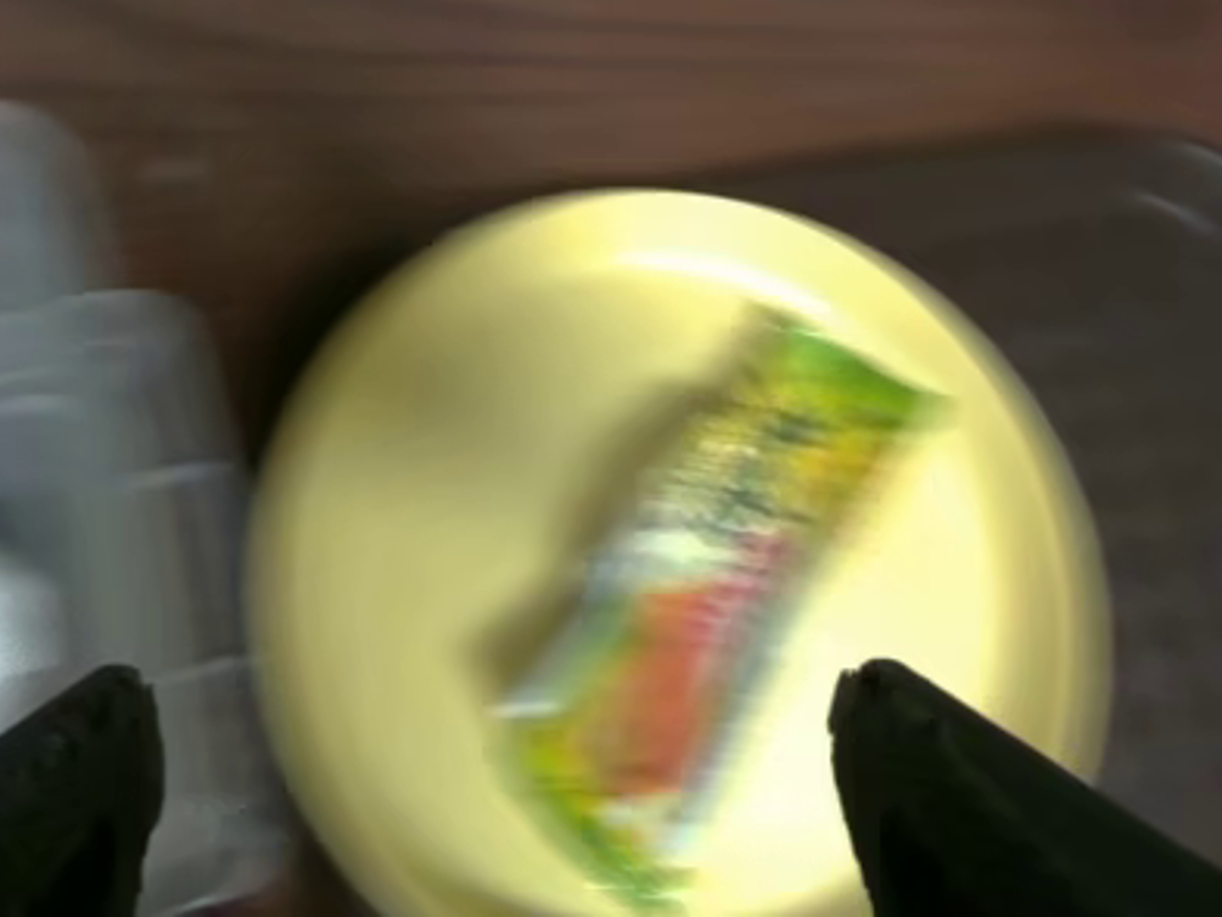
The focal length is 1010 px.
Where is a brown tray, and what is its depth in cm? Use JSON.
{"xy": [1120, 253], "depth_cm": 28.9}
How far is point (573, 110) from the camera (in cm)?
29.1
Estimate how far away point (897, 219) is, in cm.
28.6
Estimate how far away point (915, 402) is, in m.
0.251
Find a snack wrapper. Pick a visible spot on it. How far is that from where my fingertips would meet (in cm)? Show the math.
Where the fingertips would meet: pixel (480, 717), depth ~ 9.5 cm
Snack wrapper: pixel (629, 700), depth ~ 23.2 cm
Forward = object depth - fingertip depth = 23.2 - 9.5 = 13.7 cm
Right of the fingertips ~ 3.3 cm
Down from the fingertips ~ 4.4 cm
Straight-line distance = sqrt(forward**2 + right**2 + down**2) = sqrt(13.7**2 + 3.3**2 + 4.4**2) = 14.8 cm
